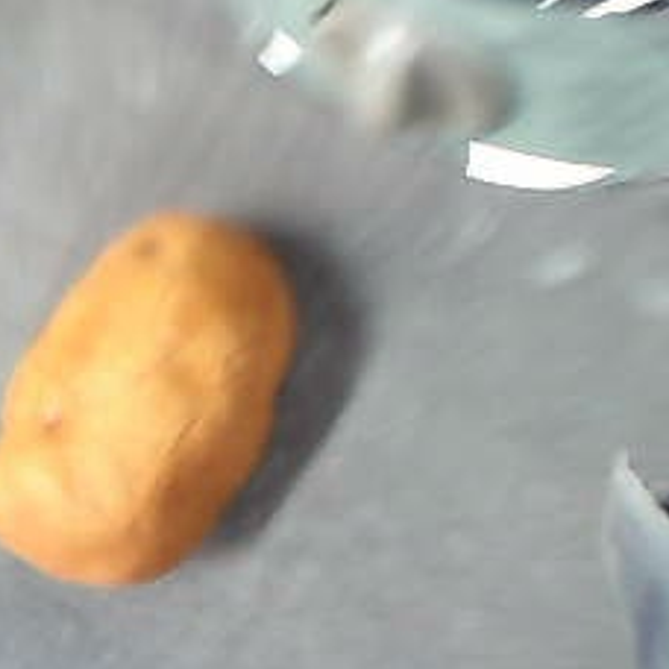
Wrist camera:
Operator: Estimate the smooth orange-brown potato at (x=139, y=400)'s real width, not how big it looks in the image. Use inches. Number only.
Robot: 2.3
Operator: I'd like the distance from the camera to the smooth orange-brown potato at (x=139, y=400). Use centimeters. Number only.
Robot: 29.0
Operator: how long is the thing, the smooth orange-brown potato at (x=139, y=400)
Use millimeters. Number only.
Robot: 92
